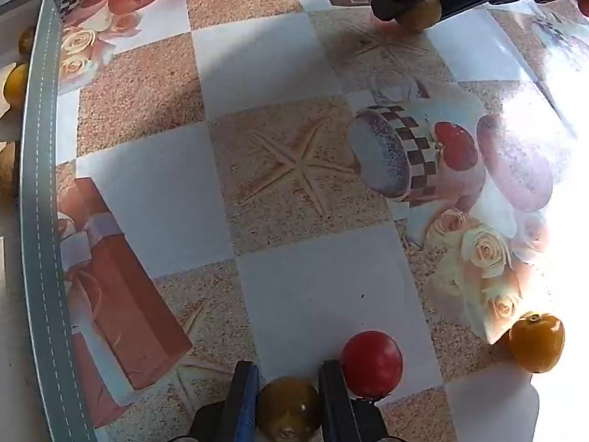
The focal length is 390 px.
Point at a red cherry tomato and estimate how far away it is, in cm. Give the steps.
Location: (372, 357)
Endpoints: (363, 331), (382, 397)
Apparent span = √((382 − 363)² + (397 − 331)²) = 69 px
Actual span ≈ 2.2 cm
Distance = focal length × actual span ÷ apparent span = 390 × 2.2 ÷ 69 = 12.4 cm
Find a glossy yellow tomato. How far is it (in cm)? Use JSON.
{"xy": [537, 334], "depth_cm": 12.0}
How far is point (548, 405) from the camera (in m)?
0.13
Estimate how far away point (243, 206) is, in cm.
14.9
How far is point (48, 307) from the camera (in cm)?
11.7
